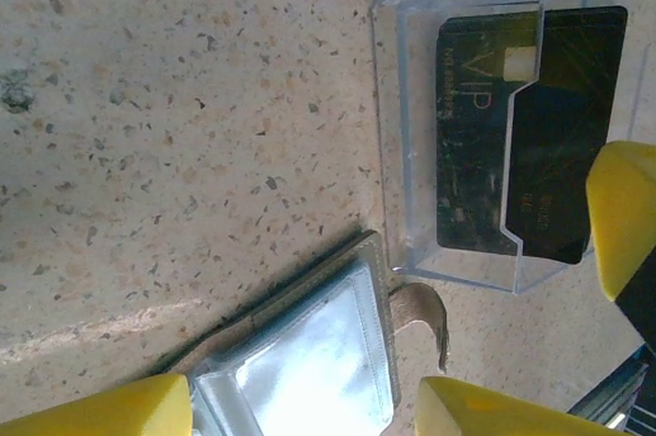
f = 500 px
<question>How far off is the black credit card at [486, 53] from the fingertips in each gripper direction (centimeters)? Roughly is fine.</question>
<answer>6 to the right, 5 up and 10 forward</answer>
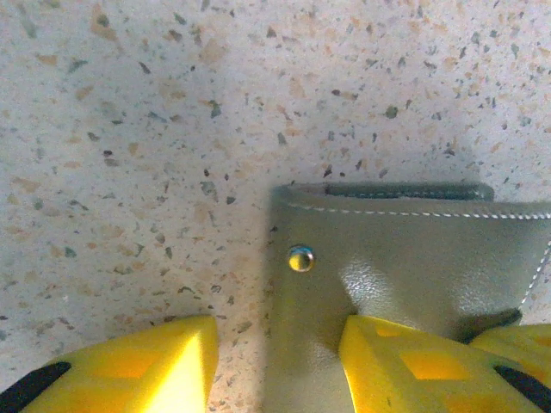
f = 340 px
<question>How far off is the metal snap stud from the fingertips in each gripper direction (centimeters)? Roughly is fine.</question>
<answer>0 to the right, 3 up and 0 back</answer>
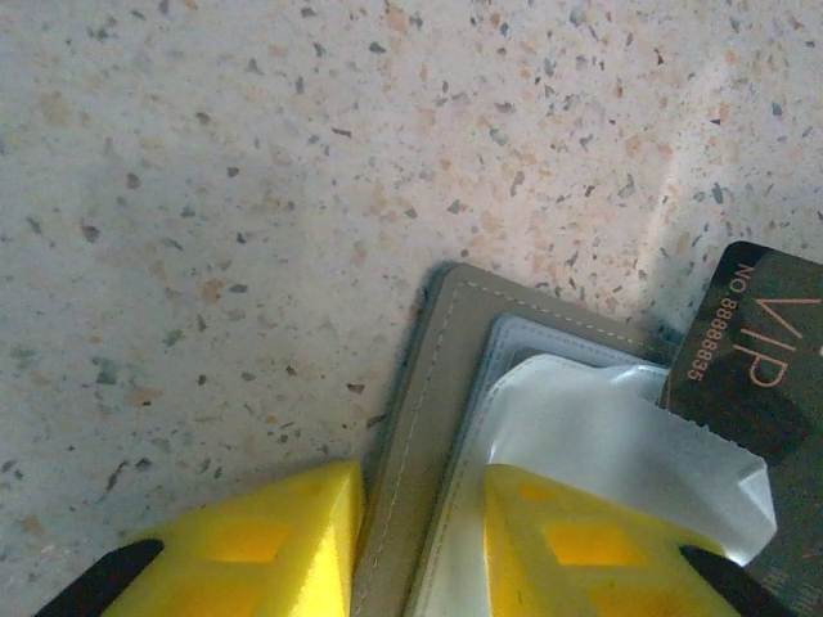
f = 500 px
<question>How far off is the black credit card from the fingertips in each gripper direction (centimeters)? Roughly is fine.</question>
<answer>7 to the right, 2 up and 2 forward</answer>
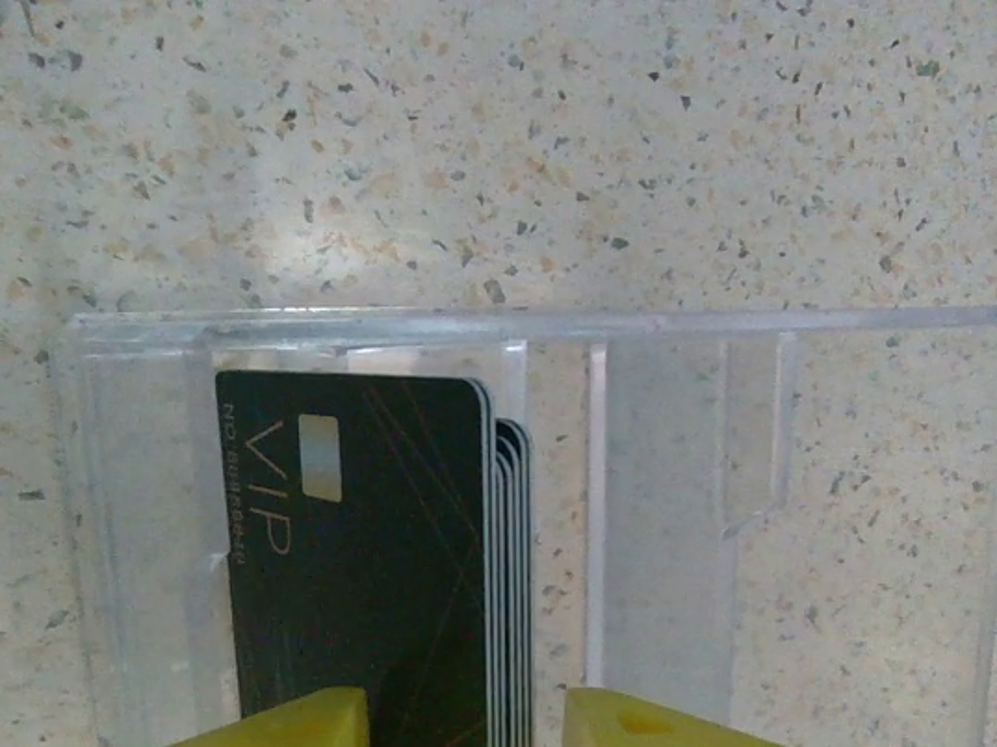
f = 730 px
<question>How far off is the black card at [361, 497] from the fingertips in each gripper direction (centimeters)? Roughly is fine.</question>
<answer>1 to the left, 3 up and 1 forward</answer>
